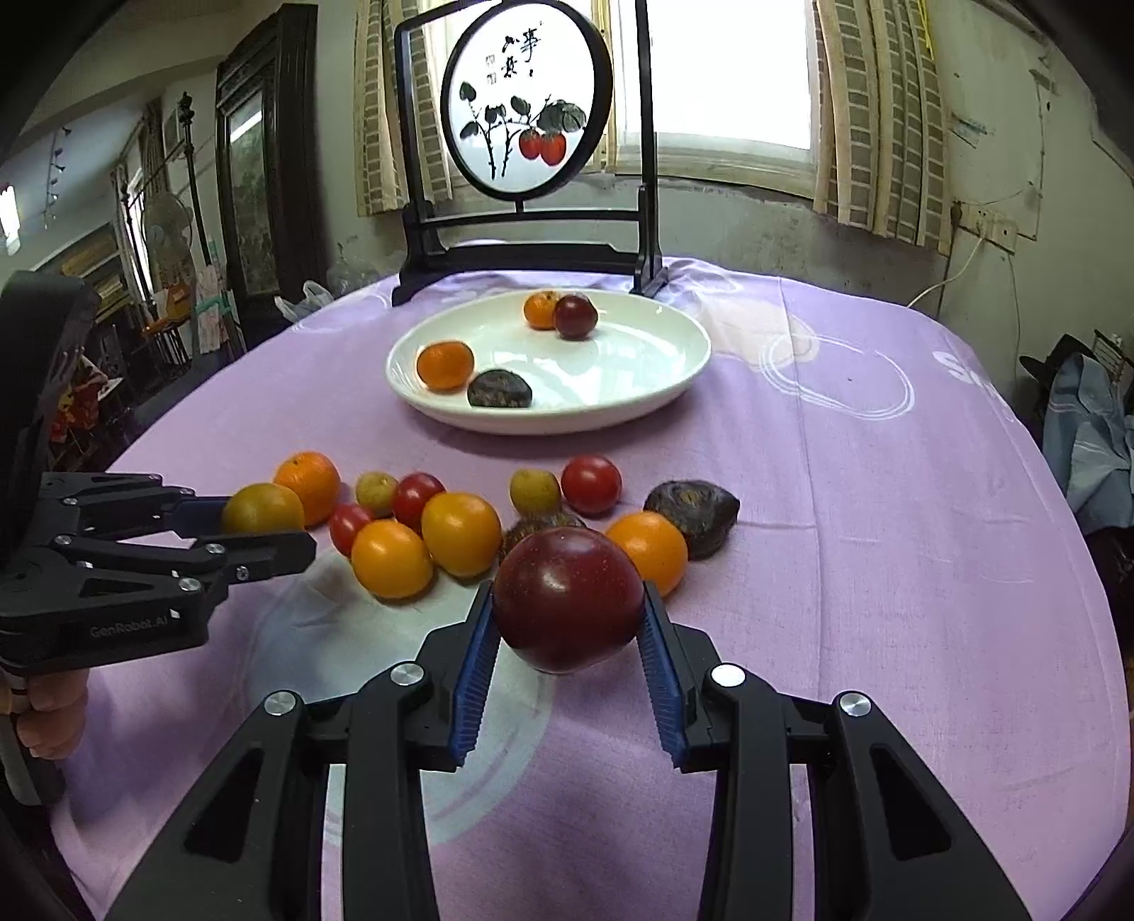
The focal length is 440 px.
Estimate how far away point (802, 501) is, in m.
0.222
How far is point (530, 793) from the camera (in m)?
0.124
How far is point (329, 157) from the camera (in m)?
1.082
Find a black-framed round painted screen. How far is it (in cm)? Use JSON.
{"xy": [529, 107], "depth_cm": 37.0}
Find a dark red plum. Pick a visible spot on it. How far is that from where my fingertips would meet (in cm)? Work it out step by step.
Where the fingertips would meet: at (572, 602), depth ~ 12.9 cm
Dark red plum: at (568, 599), depth ~ 9.3 cm
Forward = object depth - fingertip depth = 9.3 - 12.9 = -3.6 cm
Right of the fingertips ~ -0.1 cm
Down from the fingertips ~ -1.1 cm
Distance = sqrt(forward**2 + right**2 + down**2) = sqrt((-3.6)**2 + (-0.1)**2 + (-1.1)**2) = 3.8 cm
